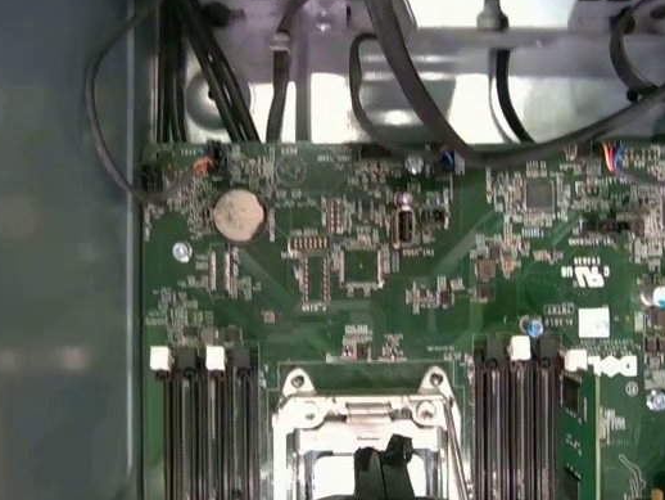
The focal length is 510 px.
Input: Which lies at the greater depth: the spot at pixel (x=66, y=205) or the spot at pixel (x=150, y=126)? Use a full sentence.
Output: Of the two, the spot at pixel (x=66, y=205) and the spot at pixel (x=150, y=126), the farther is the spot at pixel (x=150, y=126).
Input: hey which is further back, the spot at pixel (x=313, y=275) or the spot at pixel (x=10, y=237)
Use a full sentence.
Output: Of the spot at pixel (x=313, y=275) and the spot at pixel (x=10, y=237), the one with the larger depth is the spot at pixel (x=313, y=275).
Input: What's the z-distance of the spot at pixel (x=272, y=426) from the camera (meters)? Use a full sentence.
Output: The image puts the spot at pixel (x=272, y=426) at a depth of 0.203 metres.
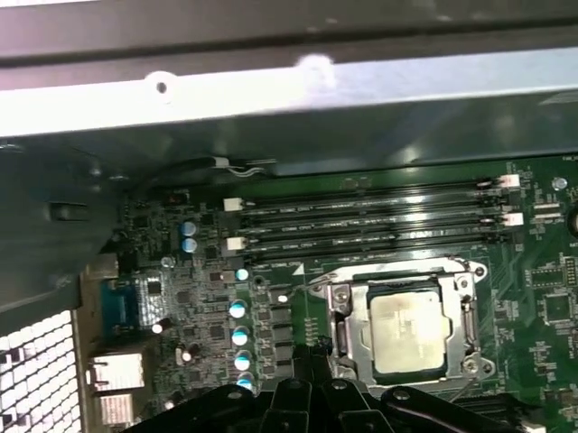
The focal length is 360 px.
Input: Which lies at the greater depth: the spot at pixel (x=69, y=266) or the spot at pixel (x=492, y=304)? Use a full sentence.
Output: Of the two, the spot at pixel (x=69, y=266) and the spot at pixel (x=492, y=304), the farther is the spot at pixel (x=492, y=304).
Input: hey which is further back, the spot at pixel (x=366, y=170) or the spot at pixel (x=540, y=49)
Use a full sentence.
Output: Of the spot at pixel (x=366, y=170) and the spot at pixel (x=540, y=49), the one with the larger depth is the spot at pixel (x=366, y=170).
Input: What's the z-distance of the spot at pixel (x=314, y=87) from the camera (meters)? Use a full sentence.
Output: The image puts the spot at pixel (x=314, y=87) at a depth of 0.054 metres.
